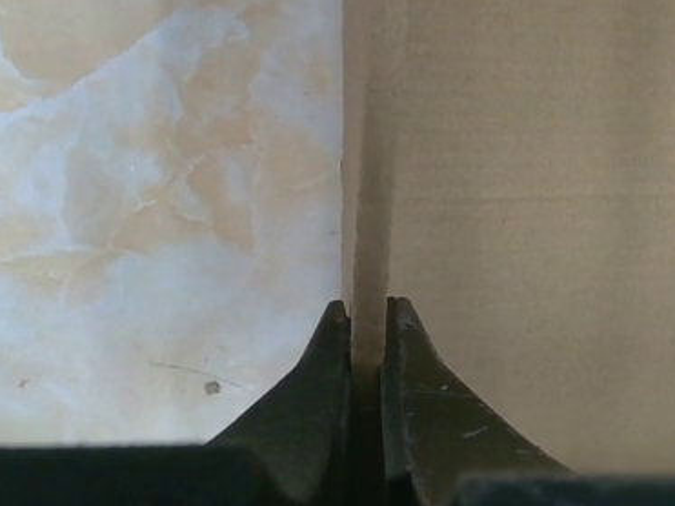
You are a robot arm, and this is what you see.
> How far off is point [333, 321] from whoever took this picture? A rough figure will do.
The depth is 134 millimeters.
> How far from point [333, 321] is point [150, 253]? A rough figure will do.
Approximately 58 millimeters.
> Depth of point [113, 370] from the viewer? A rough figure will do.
Looks like 182 millimeters.
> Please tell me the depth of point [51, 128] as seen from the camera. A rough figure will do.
I'd say 164 millimeters.
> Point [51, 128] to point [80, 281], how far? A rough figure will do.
Somewhere around 34 millimeters.
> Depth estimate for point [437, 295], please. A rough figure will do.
I'd estimate 179 millimeters.
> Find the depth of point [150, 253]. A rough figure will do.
I'd estimate 175 millimeters.
